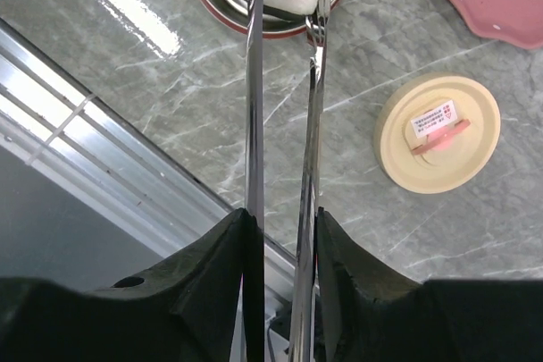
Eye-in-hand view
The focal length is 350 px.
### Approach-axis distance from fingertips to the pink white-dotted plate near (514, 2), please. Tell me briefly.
Approximately 21.6 centimeters.

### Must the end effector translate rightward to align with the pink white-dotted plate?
yes

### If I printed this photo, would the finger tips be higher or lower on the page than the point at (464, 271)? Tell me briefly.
The finger tips are higher in the photo.

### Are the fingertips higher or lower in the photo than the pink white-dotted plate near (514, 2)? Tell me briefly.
The fingertips are lower in the photo.

